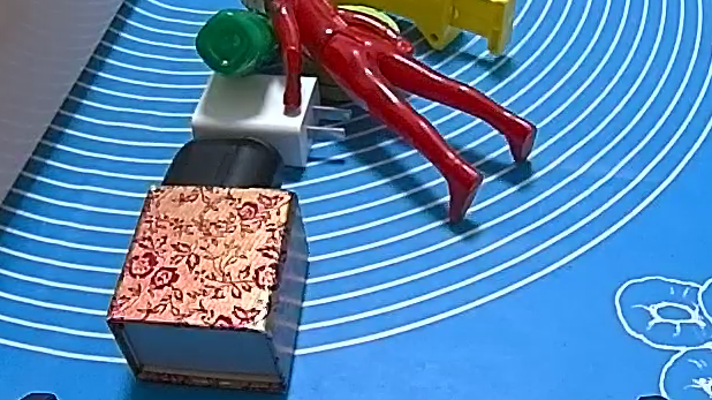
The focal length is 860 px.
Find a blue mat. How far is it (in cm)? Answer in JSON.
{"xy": [654, 319], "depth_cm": 29.4}
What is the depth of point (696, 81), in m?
0.381
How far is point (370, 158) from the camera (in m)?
0.354
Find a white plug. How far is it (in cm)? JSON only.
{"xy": [257, 112], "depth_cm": 34.3}
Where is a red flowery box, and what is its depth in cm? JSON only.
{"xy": [211, 302], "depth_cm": 26.1}
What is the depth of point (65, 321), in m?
0.304
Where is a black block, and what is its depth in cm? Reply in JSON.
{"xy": [228, 164], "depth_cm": 32.1}
